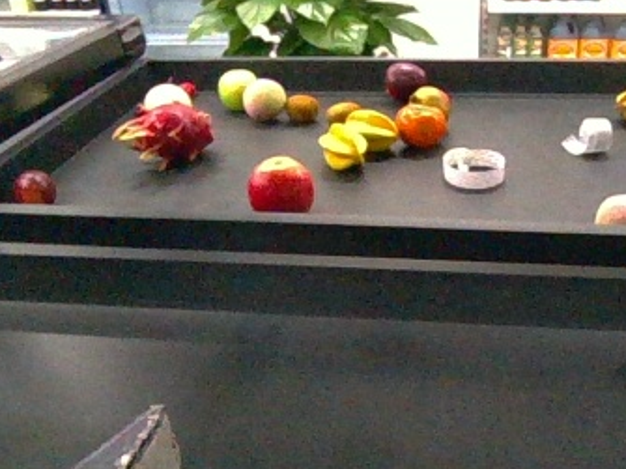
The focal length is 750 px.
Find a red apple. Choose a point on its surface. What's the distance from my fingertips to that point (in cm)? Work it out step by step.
Where the fingertips would meet: pixel (462, 424), depth ≈ 10.0 cm
Red apple: pixel (281, 182), depth ≈ 104.2 cm
Forward = object depth - fingertip depth = 104.2 - 10.0 = 94.2 cm
Right of the fingertips ≈ -18.0 cm
Down from the fingertips ≈ -12.8 cm
Straight-line distance = sqrt(forward^2 + right^2 + down^2) = sqrt(94.2^2 + (-18.0)^2 + (-12.8)^2) = 96.8 cm
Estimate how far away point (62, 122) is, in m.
1.24
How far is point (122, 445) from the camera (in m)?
0.09
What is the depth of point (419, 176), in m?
1.17
